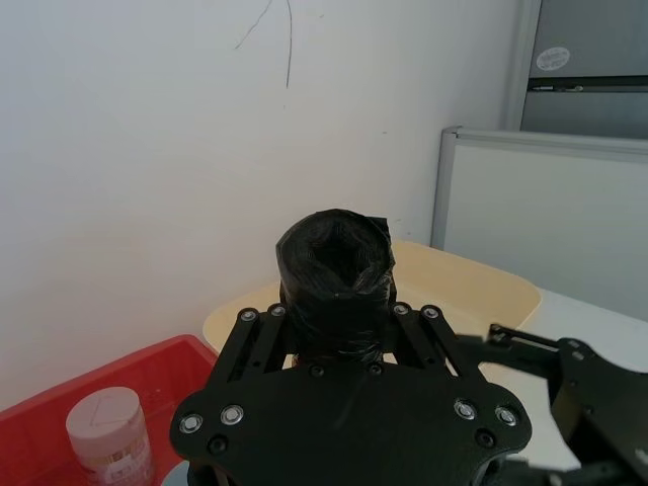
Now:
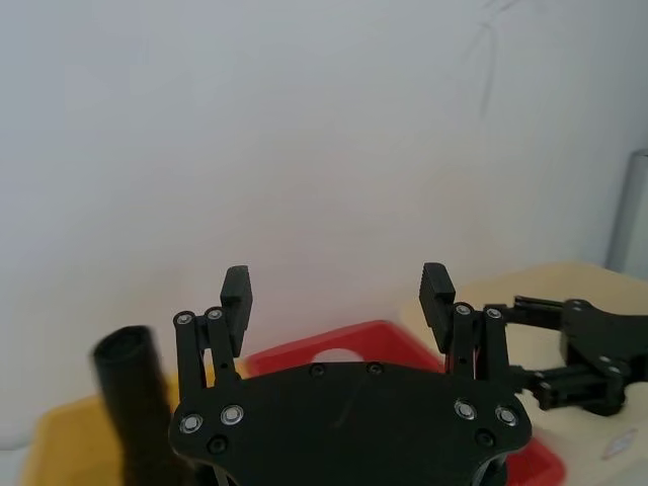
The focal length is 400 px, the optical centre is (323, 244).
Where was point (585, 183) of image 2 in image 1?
[404, 164]
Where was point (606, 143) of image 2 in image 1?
[419, 124]
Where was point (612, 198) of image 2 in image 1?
[429, 178]
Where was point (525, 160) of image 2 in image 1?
[342, 140]
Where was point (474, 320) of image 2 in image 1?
on the gripper
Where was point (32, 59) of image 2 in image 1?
out of view
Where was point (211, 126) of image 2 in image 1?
out of view
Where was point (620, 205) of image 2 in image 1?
[436, 184]
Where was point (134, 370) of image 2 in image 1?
out of view
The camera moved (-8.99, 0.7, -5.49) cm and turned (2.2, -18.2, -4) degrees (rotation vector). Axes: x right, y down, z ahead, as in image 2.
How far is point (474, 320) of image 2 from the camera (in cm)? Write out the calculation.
Same point in image 1: it moves with the camera, so can't triangulate
Estimated depth ≈ 14.9 cm
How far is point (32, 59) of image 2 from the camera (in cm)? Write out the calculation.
Same point in image 1: out of view, so can't triangulate
Estimated depth ≈ 31.5 cm
